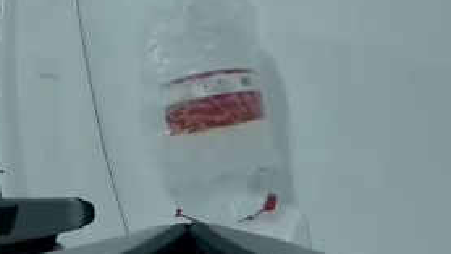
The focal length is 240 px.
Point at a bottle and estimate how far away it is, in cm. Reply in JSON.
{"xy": [207, 128], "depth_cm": 42.5}
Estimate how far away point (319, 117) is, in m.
0.578
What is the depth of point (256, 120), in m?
0.461
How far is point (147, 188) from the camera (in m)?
0.789
